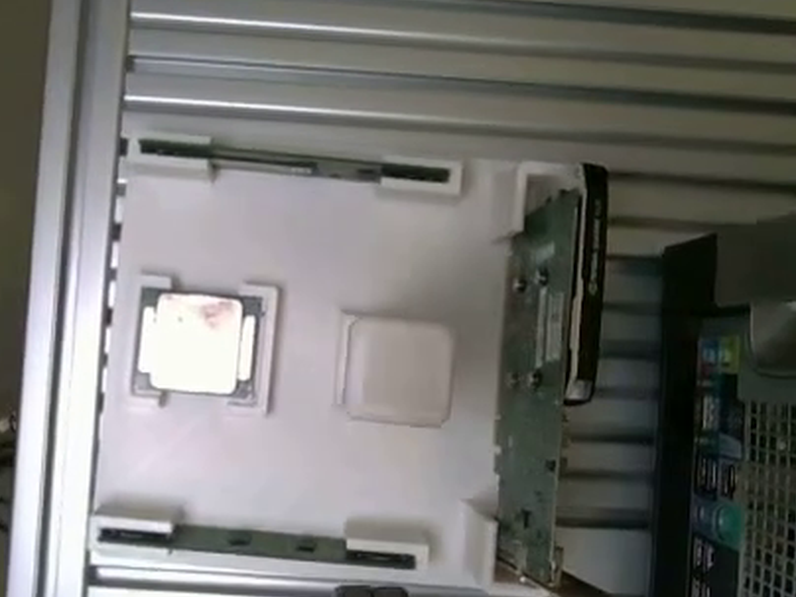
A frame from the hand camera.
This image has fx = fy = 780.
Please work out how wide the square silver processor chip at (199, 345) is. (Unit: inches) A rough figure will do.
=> 2 inches.
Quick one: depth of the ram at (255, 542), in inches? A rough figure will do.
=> 13 inches.
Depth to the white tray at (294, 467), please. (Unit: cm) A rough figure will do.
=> 35 centimetres.
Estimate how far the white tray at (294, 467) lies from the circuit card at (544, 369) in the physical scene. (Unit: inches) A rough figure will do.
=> 5 inches.
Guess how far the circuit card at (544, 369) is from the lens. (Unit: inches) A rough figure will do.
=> 12 inches.
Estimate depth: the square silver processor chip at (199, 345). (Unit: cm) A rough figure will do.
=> 34 centimetres.
